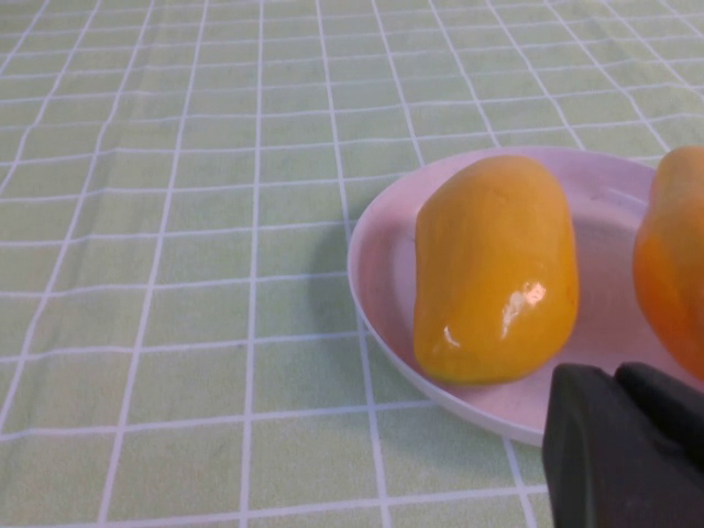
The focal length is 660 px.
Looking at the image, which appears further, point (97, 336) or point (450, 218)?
point (97, 336)

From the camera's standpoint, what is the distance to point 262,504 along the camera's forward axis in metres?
0.231

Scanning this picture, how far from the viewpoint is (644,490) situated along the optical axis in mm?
72

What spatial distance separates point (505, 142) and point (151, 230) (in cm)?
21.5

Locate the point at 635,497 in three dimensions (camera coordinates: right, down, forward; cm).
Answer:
(3.0, 2.4, 7.0)

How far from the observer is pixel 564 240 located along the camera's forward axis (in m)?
0.249

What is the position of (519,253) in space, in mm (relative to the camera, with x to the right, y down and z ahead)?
(61, -7, 235)

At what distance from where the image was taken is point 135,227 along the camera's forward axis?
1.154 feet

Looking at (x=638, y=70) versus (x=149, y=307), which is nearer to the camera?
(x=149, y=307)

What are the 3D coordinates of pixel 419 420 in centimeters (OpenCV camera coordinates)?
(2.8, 5.7, 25.5)

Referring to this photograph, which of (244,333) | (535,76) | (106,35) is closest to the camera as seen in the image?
(244,333)

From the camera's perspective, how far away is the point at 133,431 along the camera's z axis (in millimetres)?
255

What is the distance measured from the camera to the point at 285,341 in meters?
0.288

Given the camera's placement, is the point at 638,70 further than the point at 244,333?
Yes

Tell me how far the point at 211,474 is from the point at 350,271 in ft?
0.330

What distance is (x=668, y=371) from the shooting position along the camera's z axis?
268 millimetres

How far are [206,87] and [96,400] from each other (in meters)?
0.274

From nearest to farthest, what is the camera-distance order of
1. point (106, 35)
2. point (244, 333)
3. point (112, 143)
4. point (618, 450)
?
point (618, 450) < point (244, 333) < point (112, 143) < point (106, 35)

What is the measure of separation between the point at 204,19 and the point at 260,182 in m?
0.260

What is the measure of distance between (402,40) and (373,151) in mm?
169

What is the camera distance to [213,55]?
512 millimetres

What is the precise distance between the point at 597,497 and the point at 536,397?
0.642 ft

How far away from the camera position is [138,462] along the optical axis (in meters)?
0.245
